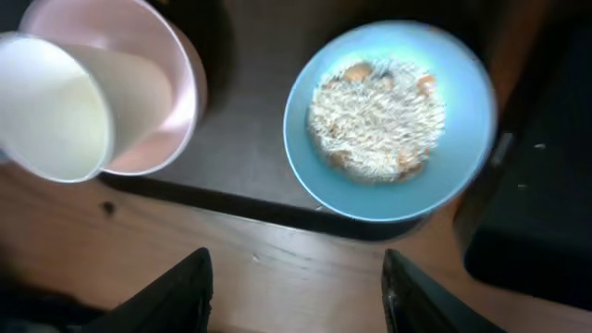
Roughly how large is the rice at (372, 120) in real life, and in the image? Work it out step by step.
Real size ~ 9.1 cm
Edges: (308, 120), (444, 120)
Size in the image = 444 - 308 = 136 px
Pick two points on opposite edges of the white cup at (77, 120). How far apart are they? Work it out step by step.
Real size ~ 7.3 cm
Edges: (67, 181), (90, 47)
Size in the image = sqrt((90 - 67)**2 + (181 - 47)**2) = 136 px
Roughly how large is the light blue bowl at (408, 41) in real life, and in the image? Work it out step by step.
Real size ~ 12.1 cm
Edges: (284, 121), (495, 121)
Size in the image = 495 - 284 = 211 px
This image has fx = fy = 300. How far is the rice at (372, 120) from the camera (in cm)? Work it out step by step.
Depth = focal length * real size / size in the image = 300 * 9.1 / 136 = 20.1 cm
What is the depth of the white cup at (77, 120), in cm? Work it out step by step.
Depth = focal length * real size / size in the image = 300 * 7.3 / 136 = 16.1 cm
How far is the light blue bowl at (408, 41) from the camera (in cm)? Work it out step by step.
Depth = focal length * real size / size in the image = 300 * 12.1 / 211 = 17.2 cm
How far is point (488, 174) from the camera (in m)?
0.207
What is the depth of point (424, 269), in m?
0.265
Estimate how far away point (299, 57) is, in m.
0.214
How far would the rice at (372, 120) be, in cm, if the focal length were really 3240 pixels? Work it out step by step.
Depth = focal length * real size / size in the image = 3240 * 9.1 / 136 = 216.8 cm
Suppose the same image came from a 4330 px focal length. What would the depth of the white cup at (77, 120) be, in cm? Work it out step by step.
Depth = focal length * real size / size in the image = 4330 * 7.3 / 136 = 232.4 cm
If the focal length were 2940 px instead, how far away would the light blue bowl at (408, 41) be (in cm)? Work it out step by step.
Depth = focal length * real size / size in the image = 2940 * 12.1 / 211 = 168.6 cm
